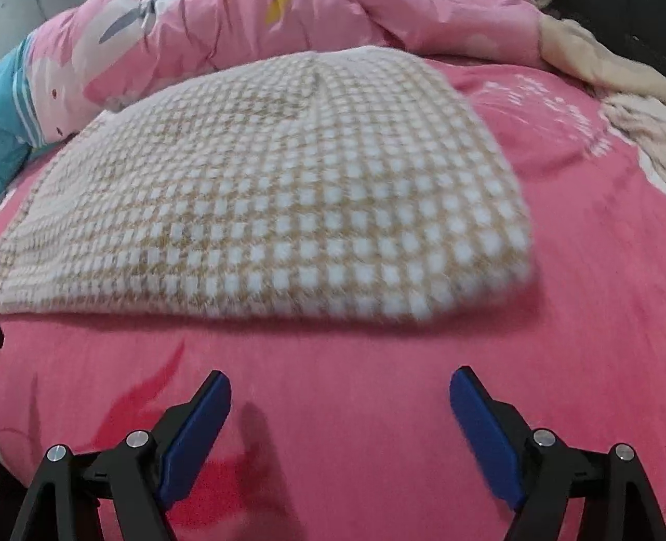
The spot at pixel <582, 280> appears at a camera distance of 13 cm.
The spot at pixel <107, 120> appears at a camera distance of 30 cm.
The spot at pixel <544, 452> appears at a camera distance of 6 cm.
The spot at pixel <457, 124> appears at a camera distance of 16 cm.
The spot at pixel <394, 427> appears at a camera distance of 11 cm.
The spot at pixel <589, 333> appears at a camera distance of 11 cm.
